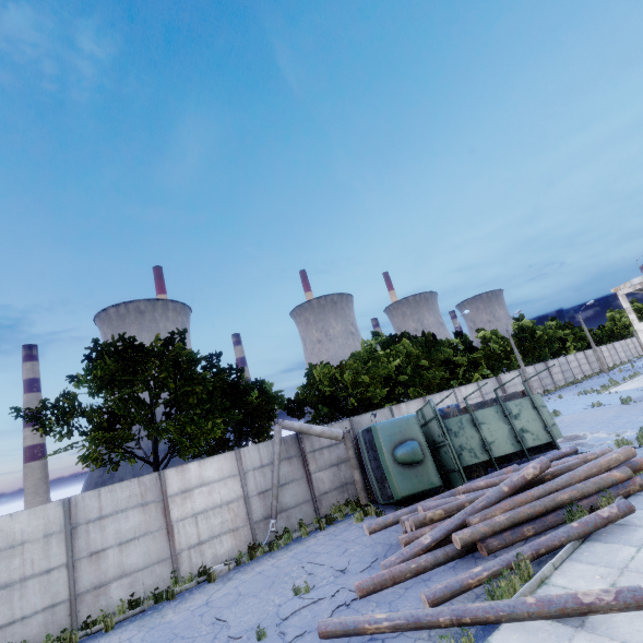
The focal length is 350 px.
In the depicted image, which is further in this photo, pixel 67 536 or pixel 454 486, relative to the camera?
pixel 454 486

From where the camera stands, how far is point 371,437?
14.6m

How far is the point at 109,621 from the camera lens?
946cm

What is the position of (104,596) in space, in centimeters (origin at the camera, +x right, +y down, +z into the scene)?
(-678, 864, 1050)

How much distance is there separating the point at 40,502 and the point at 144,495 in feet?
281

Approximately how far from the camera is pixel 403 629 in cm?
622

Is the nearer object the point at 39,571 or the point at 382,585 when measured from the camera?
the point at 382,585

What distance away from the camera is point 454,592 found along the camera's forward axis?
22.5 ft

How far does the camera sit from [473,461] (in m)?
14.9

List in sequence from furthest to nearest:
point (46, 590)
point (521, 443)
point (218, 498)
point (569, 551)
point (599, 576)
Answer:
point (521, 443)
point (218, 498)
point (46, 590)
point (569, 551)
point (599, 576)

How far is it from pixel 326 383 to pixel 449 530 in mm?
12013

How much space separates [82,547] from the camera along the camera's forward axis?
10.7 metres

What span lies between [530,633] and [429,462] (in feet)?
24.9

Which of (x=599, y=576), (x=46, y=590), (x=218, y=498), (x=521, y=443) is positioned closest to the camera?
(x=599, y=576)

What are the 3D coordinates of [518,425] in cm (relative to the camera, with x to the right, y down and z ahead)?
(864, 468, 1560)

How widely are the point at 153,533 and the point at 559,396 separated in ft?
122

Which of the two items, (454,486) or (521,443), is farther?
(521,443)

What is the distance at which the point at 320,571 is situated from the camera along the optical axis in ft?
31.6

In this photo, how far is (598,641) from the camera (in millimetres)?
5076

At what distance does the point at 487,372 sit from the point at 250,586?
79.8 feet

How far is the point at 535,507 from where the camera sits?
8.83 m

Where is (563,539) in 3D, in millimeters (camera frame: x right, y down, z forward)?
(5216, 4762, 7610)

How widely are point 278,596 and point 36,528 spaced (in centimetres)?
775
